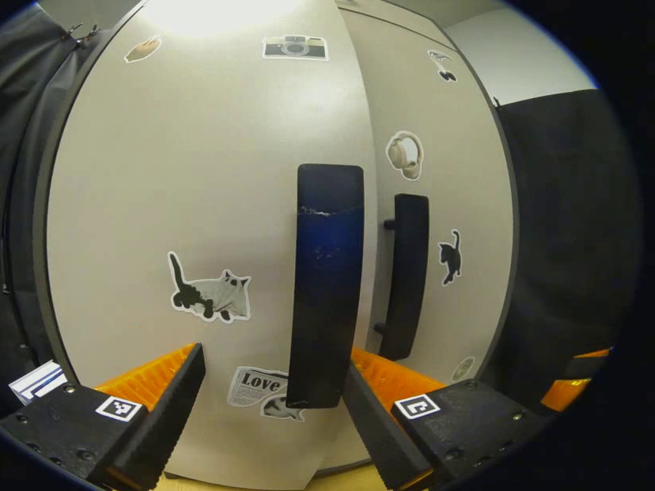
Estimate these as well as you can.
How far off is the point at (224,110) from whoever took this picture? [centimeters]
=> 13.1 centimeters
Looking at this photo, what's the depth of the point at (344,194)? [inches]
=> 4.6 inches
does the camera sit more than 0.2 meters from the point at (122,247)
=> No
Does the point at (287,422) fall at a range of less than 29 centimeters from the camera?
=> Yes
